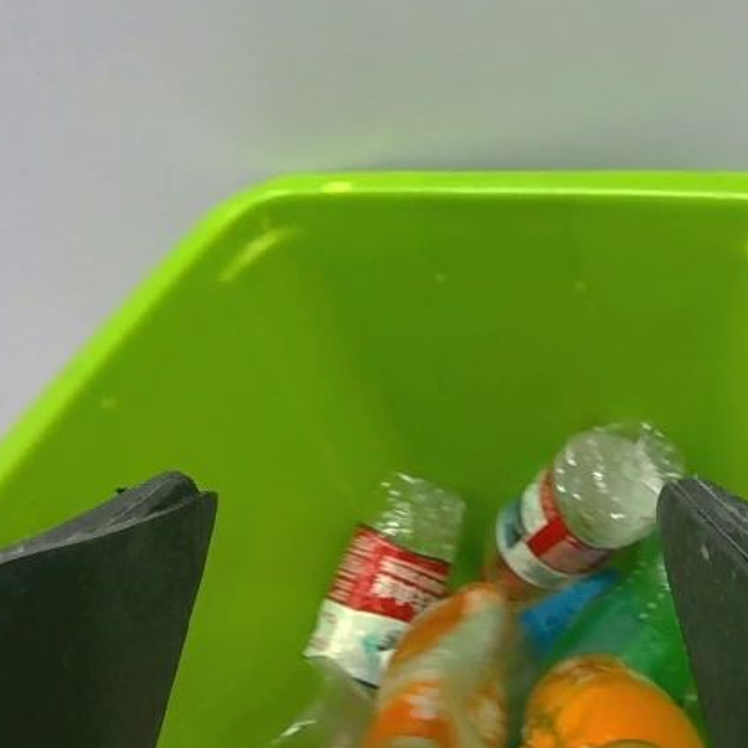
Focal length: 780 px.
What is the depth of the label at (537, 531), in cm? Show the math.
Actual size ≈ 5.4 cm
Opposite edges: (515, 501), (574, 580)
Apparent size = √((574 − 515)² + (580 − 501)²) = 99 px
Depth = focal length × actual size ÷ apparent size = 780 × 5.4 ÷ 99 = 42.5 cm
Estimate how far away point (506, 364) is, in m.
0.418
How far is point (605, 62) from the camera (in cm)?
32.2
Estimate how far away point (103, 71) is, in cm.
38.3
